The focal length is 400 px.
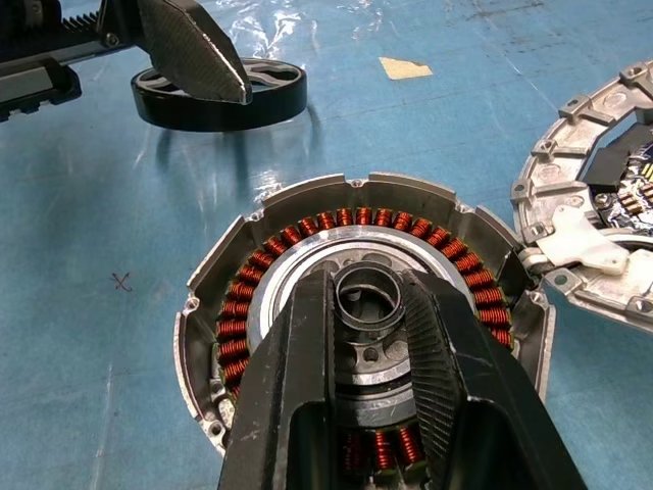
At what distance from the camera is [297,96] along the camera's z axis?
0.185m

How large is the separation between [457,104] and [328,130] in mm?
70

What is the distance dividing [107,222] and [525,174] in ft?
0.557

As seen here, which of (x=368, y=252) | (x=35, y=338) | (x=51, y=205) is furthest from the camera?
(x=51, y=205)

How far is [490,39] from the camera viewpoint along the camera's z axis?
9.82 inches

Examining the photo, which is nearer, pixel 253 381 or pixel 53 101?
pixel 253 381

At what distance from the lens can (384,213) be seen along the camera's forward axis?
0.410 ft

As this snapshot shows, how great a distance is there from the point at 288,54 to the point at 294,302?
22.0 cm

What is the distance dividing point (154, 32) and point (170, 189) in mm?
73

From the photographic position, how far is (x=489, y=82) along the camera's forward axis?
22.1 centimetres

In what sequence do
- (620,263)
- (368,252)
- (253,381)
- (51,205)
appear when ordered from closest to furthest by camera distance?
(253,381) → (620,263) → (368,252) → (51,205)

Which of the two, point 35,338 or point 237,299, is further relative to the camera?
point 35,338

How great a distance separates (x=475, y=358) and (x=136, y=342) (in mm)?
121

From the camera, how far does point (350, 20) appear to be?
0.280m

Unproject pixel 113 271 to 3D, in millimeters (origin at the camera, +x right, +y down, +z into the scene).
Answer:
(-84, 9, 164)

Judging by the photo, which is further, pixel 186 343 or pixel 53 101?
pixel 53 101

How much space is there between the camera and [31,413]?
13.2 centimetres

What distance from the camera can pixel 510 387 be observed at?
6.1 centimetres

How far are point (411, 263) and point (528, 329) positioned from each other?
0.110 ft

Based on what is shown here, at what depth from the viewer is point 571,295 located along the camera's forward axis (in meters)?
0.095

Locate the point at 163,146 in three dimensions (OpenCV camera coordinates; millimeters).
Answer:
(-81, -53, 210)

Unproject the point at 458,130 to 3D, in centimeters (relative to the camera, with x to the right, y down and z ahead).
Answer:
(6.8, -5.8, 19.8)

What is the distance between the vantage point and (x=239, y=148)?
0.659ft
